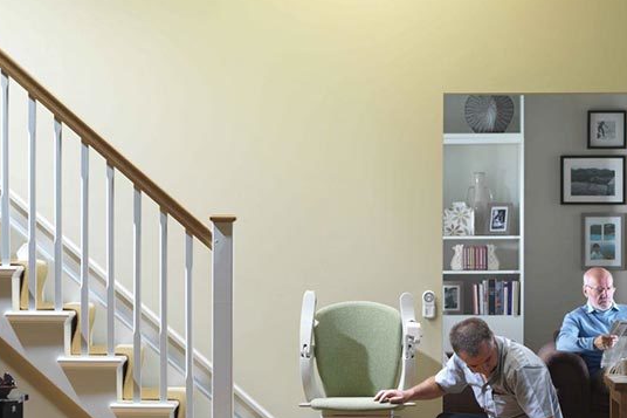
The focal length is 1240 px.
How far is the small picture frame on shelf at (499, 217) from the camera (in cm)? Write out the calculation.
Edge pixels: (499, 204), (499, 234)
Physical size: about 22.0 cm
Apparent size = 234 - 204 = 30 px
Depth = focal length * physical size / apparent size = 1240 * 22.0 / 30 = 909.3 cm
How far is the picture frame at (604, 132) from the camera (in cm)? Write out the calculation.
Edge pixels: (587, 129), (626, 129)
Physical size: about 30.0 cm
Apparent size = 626 - 587 = 39 px
Depth = focal length * physical size / apparent size = 1240 * 30.0 / 39 = 953.8 cm
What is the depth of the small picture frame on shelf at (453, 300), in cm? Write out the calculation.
Edge pixels: (451, 283), (452, 313)
Physical size: about 22.7 cm
Apparent size = sqrt((452 - 451)^2 + (313 - 283)^2) = 30 px
Depth = focal length * physical size / apparent size = 1240 * 22.7 / 30 = 938.3 cm
